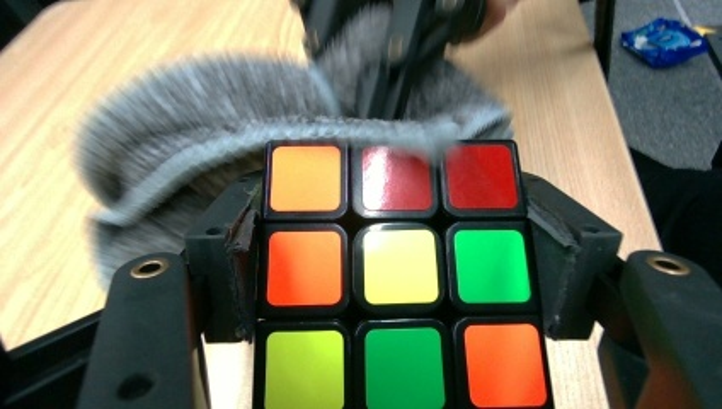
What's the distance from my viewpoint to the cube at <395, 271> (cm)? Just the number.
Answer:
8.2
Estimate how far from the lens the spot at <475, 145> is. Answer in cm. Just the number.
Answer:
9.2
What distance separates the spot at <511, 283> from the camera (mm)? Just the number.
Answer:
81
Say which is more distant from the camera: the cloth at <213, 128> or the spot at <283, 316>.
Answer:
cloth at <213, 128>
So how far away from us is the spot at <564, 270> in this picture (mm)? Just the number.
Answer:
74
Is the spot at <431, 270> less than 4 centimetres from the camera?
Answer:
no
